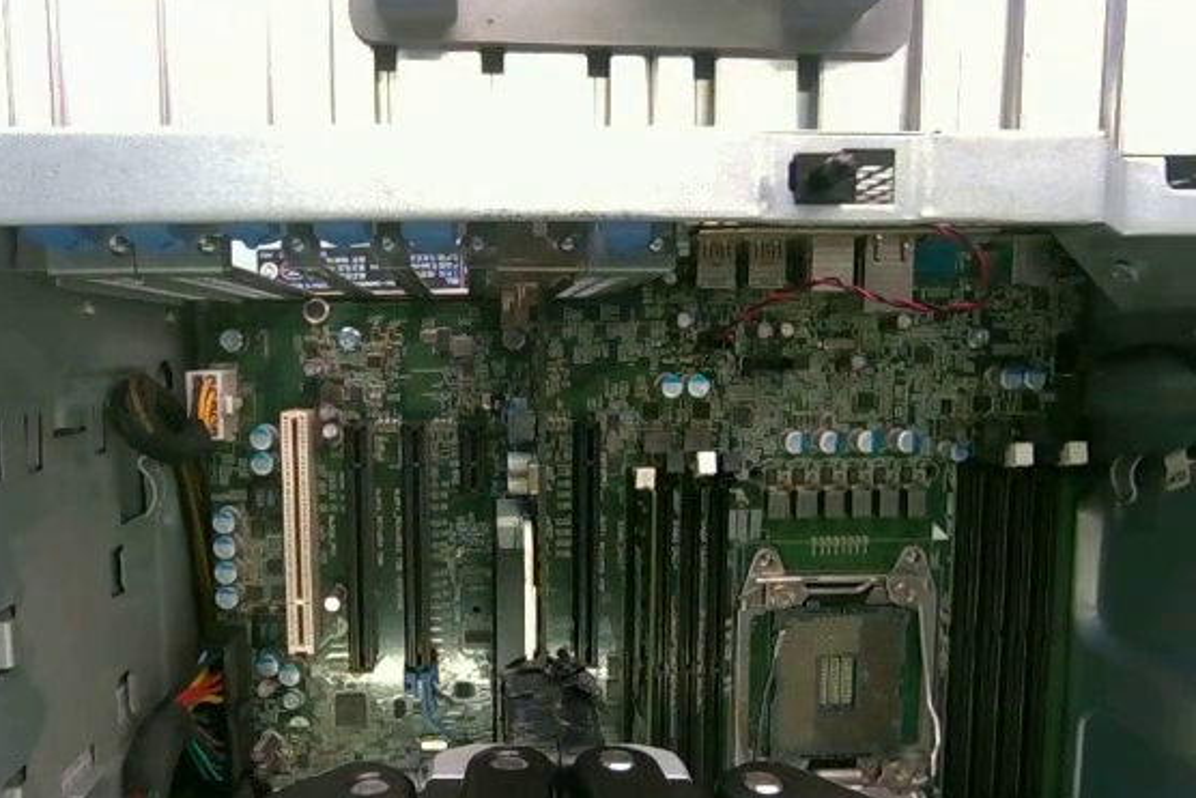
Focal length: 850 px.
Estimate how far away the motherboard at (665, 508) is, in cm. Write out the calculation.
Real size ≈ 27.3 cm
Endpoints: (213, 505), (955, 510)
Size in the image = √((955 - 213)² + (510 - 505)²) = 742 px
Distance from the camera = focal length × real size / size in the image = 850 × 27.3 / 742 = 31.3 cm
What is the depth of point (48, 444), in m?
0.208
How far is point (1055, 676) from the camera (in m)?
0.319
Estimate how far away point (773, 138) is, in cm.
15.3
